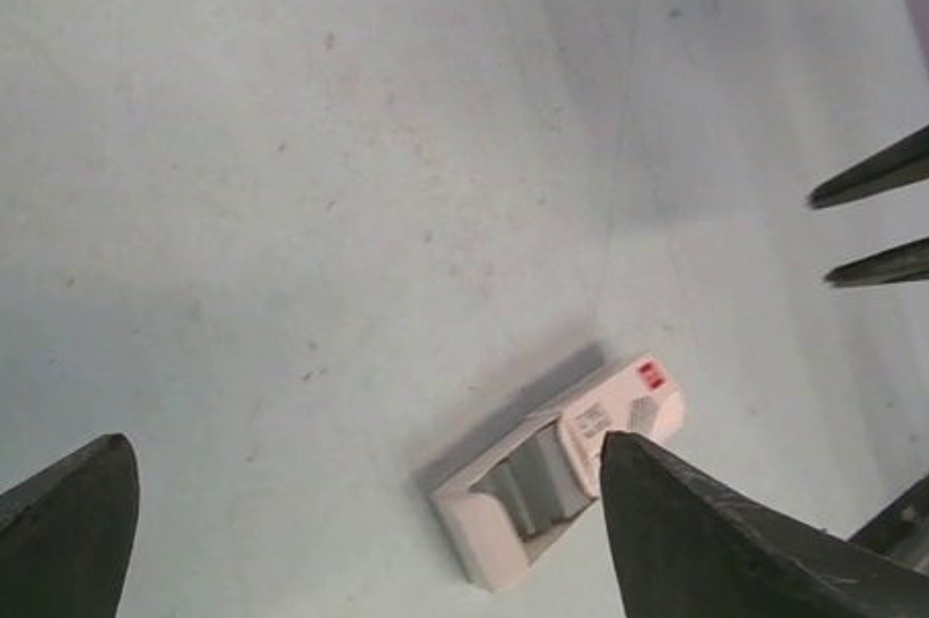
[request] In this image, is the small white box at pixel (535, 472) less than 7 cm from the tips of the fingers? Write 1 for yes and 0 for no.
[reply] 0
